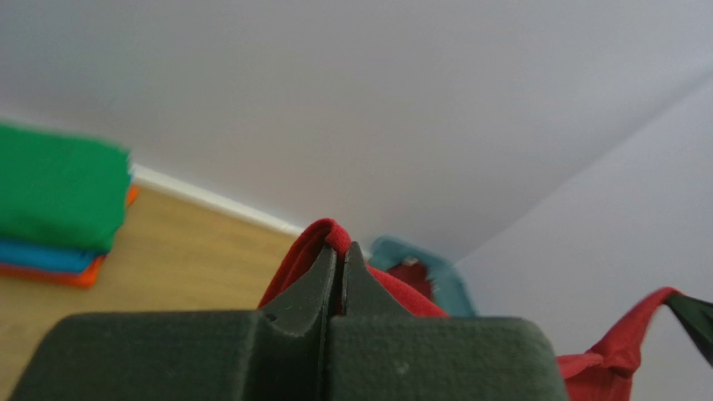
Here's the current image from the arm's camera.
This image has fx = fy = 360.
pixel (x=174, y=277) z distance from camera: 25.5 in
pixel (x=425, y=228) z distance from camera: 39.9 in
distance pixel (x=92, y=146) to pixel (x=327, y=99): 16.1 in
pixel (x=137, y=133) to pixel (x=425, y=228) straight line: 28.2 in
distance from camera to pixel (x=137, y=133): 25.7 in
